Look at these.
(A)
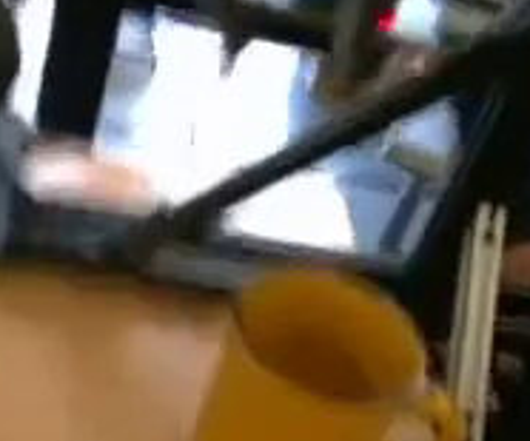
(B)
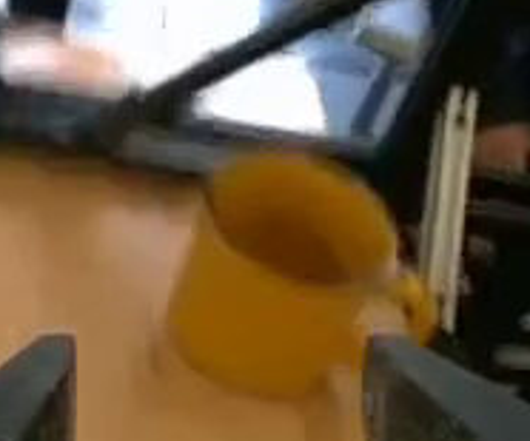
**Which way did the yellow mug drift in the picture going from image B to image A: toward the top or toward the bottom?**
Toward the bottom

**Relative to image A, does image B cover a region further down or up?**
Down

